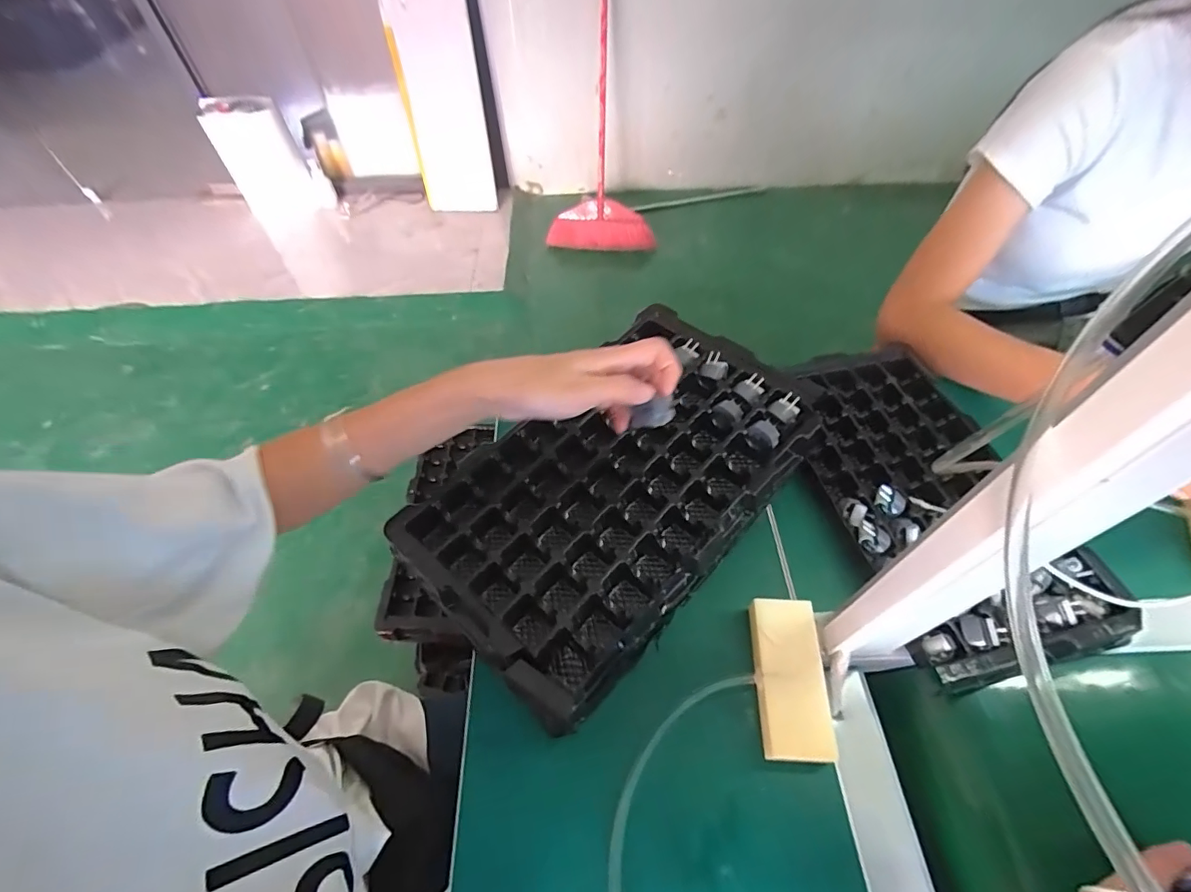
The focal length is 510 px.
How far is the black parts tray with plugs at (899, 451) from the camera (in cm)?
52.0
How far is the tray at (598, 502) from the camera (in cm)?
44.8
